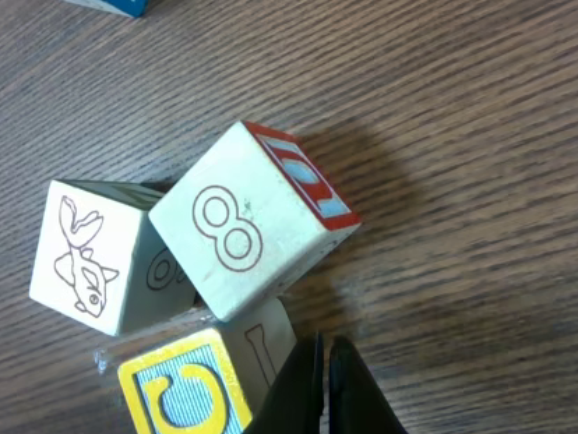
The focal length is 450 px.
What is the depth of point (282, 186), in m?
0.087
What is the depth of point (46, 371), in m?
0.147
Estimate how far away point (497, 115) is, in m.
0.103
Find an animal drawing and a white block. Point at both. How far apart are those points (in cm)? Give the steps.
Animal drawing: pixel (83, 274), depth ≈ 10.4 cm
White block: pixel (250, 218), depth ≈ 8.9 cm
Offset across the image ≈ 4.3 cm
Depth offset = 10.4 − 8.9 = 1.5 cm
Distance = √(offset across the image² + depth offset²) = √(4.3² + 1.5²) = 4.6 cm
